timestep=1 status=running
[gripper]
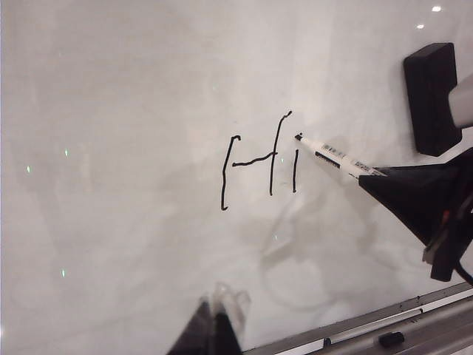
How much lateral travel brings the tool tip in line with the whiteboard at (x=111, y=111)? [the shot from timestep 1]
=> About 9.7 centimetres to the left, I think.
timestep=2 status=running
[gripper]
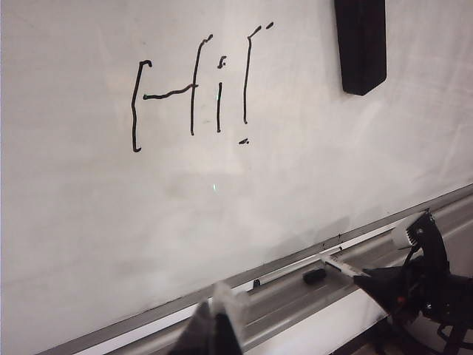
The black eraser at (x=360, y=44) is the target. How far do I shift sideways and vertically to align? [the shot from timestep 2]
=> Go 13.3 centimetres to the right and 2.9 centimetres up.
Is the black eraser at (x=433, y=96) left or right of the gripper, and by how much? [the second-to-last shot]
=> Close to 21.8 centimetres to the right.
